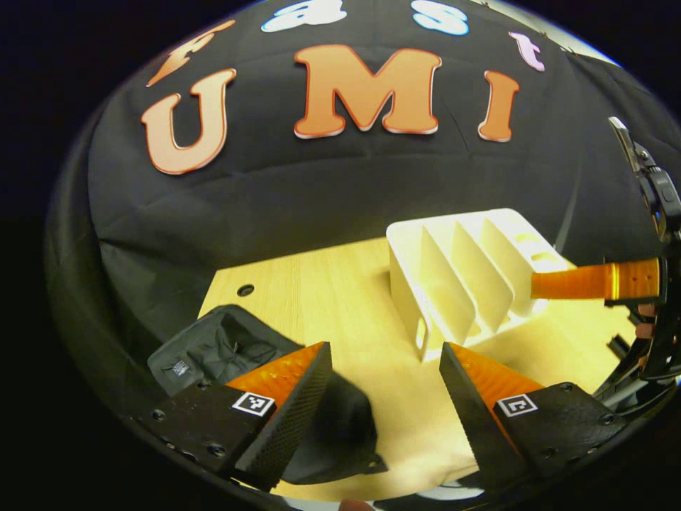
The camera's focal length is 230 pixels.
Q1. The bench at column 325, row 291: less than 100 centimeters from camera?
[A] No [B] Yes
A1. [B]

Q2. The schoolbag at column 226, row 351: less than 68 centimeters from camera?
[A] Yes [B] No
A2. [A]

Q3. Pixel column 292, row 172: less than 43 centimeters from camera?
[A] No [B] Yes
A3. [A]

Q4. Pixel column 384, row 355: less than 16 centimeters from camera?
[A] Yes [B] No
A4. [B]

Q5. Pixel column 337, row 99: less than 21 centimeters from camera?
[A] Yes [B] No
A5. [B]

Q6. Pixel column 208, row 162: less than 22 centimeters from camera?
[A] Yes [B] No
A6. [B]

